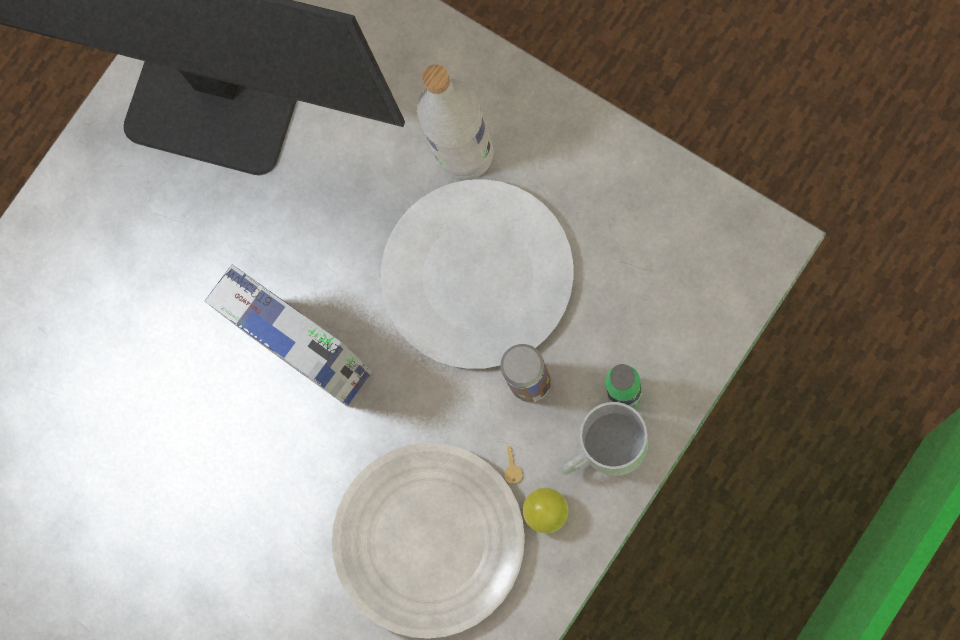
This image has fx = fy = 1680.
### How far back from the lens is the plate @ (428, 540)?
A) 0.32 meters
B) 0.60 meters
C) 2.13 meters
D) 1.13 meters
C) 2.13 meters

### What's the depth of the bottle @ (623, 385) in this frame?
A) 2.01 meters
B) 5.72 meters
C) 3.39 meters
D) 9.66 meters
A) 2.01 meters

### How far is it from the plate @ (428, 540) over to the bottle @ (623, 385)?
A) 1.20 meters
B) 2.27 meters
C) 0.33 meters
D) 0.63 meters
C) 0.33 meters

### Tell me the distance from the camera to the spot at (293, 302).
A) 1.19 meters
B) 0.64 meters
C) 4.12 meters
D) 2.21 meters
D) 2.21 meters

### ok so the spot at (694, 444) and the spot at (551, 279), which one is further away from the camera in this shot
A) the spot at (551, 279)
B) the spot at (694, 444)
B) the spot at (694, 444)

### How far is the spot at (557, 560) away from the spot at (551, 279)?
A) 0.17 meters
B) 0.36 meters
B) 0.36 meters

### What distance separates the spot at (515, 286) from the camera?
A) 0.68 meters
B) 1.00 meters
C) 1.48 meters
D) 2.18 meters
D) 2.18 meters

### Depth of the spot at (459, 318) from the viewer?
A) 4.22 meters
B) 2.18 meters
B) 2.18 meters

